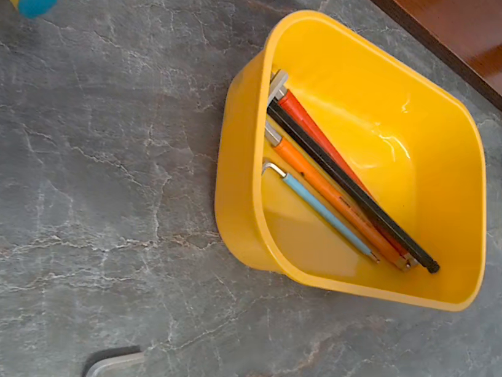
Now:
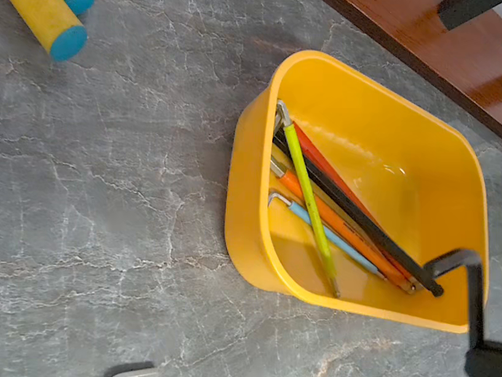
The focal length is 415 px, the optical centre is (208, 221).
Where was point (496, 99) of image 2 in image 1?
[496, 68]
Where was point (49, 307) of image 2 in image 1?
[25, 291]
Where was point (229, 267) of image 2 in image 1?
[219, 245]
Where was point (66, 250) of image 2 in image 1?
[43, 228]
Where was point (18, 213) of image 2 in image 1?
out of view
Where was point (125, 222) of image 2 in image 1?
[107, 198]
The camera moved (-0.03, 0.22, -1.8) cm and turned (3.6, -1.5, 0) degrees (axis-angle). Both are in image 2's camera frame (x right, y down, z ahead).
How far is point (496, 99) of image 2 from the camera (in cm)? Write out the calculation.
In image 1: (496, 68)
Lens distortion: small, but non-square pixels can throw off triangulation
Depth by eye ≈ 50.4 cm
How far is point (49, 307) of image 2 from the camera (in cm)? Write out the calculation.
In image 1: (25, 291)
Lens distortion: small
Corrected for the turn = (25, 291) rotated by (-3.6, 1.5, 0) degrees = (36, 317)
Shift in x = 36 - 49 = -13 px
Pixels from centre = 36 - 208 = -172 px
Depth = (focal length · move right - pixels from centre · move ahead) / shift = (415 · (-0.03) - (-172) · (-1.8)) / (-13) = (-12.45 - 309.6) / (-13) = -322.05 / (-13) = 24.8 cm
